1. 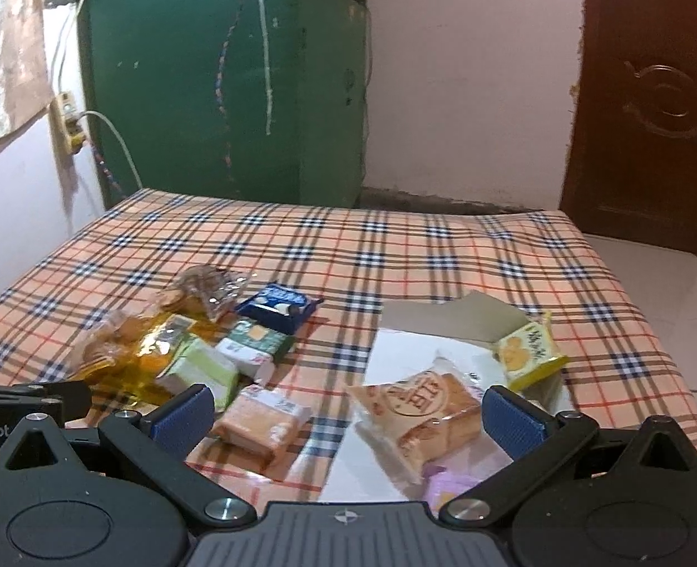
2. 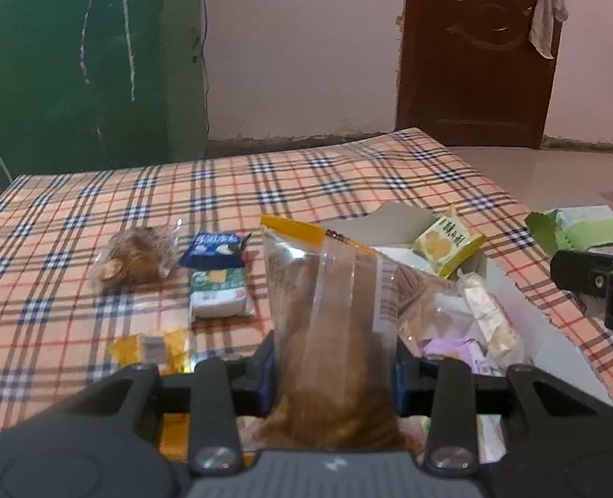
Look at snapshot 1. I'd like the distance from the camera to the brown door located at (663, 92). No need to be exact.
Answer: 121 centimeters.
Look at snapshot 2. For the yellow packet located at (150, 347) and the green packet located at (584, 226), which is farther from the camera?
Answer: The yellow packet.
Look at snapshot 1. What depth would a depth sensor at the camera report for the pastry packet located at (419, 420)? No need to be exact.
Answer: 26 centimeters.
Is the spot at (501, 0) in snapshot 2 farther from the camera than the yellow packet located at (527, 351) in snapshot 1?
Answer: Yes.
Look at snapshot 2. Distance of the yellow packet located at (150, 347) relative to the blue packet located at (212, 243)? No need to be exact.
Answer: 16 centimeters.
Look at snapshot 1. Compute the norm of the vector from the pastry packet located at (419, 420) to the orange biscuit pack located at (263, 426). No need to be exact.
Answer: 11 centimeters.
